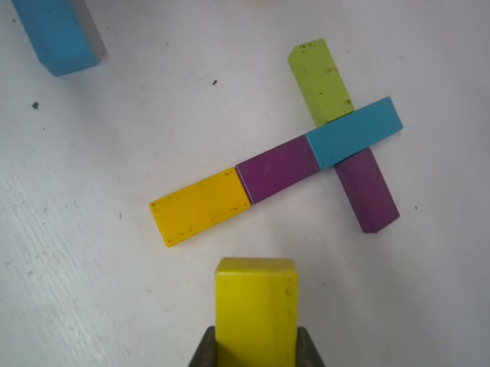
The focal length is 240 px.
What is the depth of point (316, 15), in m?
0.217
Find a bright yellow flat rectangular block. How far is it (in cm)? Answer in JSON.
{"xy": [255, 299], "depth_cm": 8.1}
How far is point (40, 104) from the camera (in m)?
0.151
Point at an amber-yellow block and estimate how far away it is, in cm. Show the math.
Position in the image: (199, 206)
Endpoints: (157, 226), (243, 188)
Span in pixels = √((243 − 157)² + (226 − 188)²) = 94 px
Real span ≈ 6.1 cm
Distance = focal length × real span ÷ span in pixels = 240 × 6.1 ÷ 94 = 15.6 cm
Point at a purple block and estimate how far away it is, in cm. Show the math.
Position in the image: (275, 168)
Endpoints: (269, 150), (286, 187)
Span in pixels = √((286 − 269)² + (187 − 150)²) = 41 px
Real span ≈ 2.9 cm
Distance = focal length × real span ÷ span in pixels = 240 × 2.9 ÷ 41 = 17.0 cm
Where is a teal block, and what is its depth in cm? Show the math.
Position in the image: (354, 132)
Endpoints: (346, 115), (363, 149)
Span in pixels = √((363 − 346)² + (149 − 115)²) = 38 px
Real span ≈ 3.0 cm
Distance = focal length × real span ÷ span in pixels = 240 × 3.0 ÷ 38 = 18.9 cm
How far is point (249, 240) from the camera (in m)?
0.177
